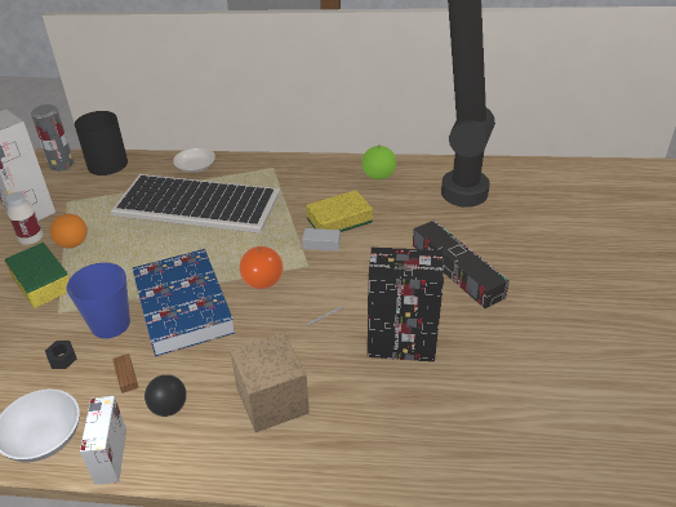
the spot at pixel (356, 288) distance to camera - 112 centimeters
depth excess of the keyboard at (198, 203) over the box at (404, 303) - 36 centimeters
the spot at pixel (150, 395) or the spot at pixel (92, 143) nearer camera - the spot at pixel (150, 395)
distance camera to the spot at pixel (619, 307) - 108 centimeters
